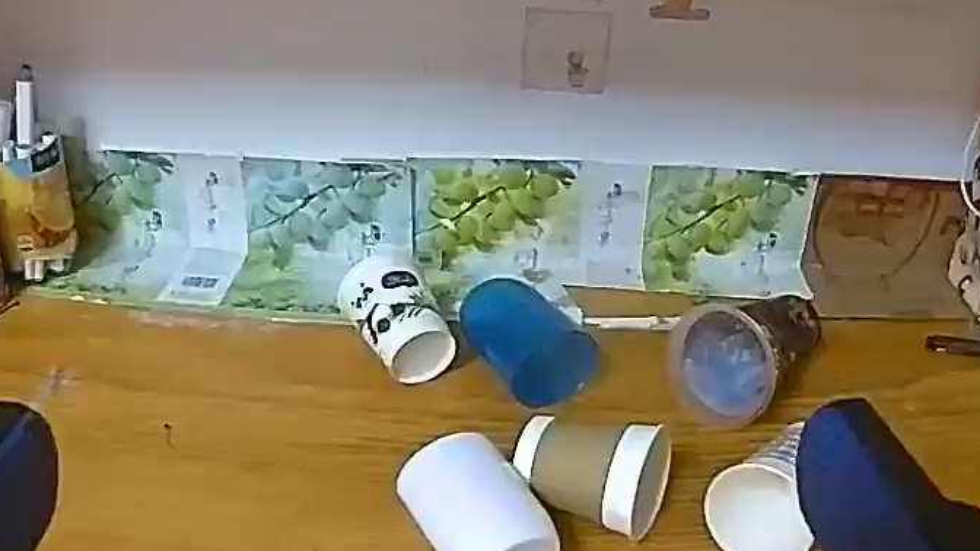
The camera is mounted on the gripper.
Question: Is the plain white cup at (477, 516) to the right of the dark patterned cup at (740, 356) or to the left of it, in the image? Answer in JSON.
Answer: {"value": "left"}

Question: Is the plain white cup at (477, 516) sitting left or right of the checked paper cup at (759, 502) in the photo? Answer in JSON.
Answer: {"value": "left"}

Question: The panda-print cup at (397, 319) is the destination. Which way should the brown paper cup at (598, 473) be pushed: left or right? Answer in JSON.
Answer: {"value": "left"}

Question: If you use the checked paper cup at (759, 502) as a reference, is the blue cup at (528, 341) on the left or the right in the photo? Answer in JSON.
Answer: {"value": "left"}

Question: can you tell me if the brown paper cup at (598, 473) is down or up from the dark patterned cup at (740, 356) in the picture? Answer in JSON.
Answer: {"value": "down"}

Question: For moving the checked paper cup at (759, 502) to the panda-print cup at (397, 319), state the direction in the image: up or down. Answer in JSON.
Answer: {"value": "up"}

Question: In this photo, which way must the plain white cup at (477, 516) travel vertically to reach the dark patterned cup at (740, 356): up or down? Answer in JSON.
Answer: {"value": "up"}

